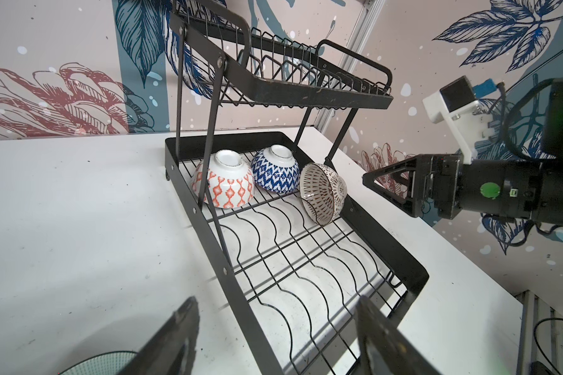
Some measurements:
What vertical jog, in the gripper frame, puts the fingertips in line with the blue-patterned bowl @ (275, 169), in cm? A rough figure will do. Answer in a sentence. The gripper's vertical error to the blue-patterned bowl @ (275, 169), expressed in its own frame, is 7 centimeters down.
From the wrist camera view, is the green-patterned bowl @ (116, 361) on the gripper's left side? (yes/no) yes
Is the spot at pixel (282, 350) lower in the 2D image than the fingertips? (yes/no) Yes.
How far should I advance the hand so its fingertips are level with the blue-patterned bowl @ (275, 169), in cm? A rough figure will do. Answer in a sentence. Measured along the approach axis, the fingertips are short of the blue-patterned bowl @ (275, 169) by 32 centimeters.
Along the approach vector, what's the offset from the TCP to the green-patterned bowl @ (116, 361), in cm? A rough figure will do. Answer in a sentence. In the gripper's forward direction, the gap from the tips to the green-patterned bowl @ (116, 361) measures 3 centimeters.
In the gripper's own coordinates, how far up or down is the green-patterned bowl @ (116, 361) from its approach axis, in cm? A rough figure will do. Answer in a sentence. The up/down offset of the green-patterned bowl @ (116, 361) from the tool axis, in the gripper frame, is 11 centimeters down.
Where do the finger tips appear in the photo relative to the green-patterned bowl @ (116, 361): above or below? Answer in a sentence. The finger tips appear above the green-patterned bowl @ (116, 361) in the photo.
